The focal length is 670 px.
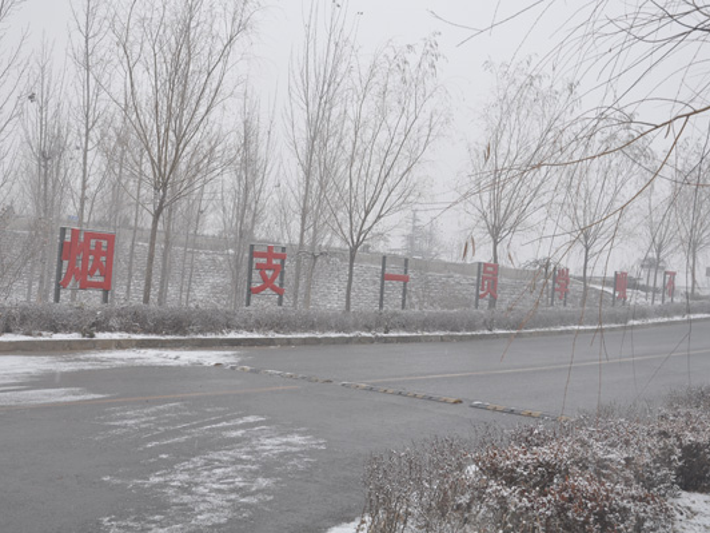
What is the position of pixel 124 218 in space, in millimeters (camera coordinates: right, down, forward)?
(-12457, -2602, 36729)

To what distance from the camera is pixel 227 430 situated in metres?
6.28

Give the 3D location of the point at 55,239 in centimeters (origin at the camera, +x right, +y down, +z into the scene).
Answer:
(-1144, -102, 2597)

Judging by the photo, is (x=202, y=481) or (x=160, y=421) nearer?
(x=202, y=481)

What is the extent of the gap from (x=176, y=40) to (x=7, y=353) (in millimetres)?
8231

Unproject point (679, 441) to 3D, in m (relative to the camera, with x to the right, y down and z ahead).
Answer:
(2.32, 1.25, 4.77)

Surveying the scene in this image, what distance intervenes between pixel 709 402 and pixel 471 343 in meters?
10.2

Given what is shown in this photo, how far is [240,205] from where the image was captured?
2977cm

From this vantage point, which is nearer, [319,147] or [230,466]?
[230,466]

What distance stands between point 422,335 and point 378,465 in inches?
547

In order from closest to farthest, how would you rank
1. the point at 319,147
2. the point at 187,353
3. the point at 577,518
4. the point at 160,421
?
the point at 577,518
the point at 160,421
the point at 187,353
the point at 319,147

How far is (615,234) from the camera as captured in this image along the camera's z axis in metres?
2.59

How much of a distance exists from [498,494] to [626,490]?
70 cm

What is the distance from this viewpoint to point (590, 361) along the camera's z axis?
14427 mm

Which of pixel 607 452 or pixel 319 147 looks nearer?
pixel 607 452

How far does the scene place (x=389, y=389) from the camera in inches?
374

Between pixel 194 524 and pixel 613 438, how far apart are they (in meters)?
2.90

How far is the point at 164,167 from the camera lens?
15.4 m

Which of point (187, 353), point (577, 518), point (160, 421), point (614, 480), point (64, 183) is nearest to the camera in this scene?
point (577, 518)

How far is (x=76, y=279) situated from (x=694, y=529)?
44.3 feet

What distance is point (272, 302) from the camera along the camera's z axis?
32263 millimetres

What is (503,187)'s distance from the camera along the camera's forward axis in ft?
9.79

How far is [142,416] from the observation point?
262 inches
